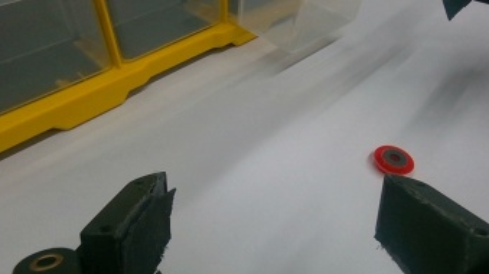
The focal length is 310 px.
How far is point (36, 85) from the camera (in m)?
0.225
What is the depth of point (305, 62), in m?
0.324
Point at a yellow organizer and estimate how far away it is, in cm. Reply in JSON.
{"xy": [126, 61], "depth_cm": 26.2}
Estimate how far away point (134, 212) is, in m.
0.076
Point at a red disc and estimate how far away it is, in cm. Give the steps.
Pixel: (394, 162)
Opposite edges: (374, 160), (411, 160)
Apparent span = 411 - 374 = 37 px
Real span ~ 2.8 cm
Depth = focal length * real span / apparent span = 310 * 2.8 / 37 = 23.5 cm
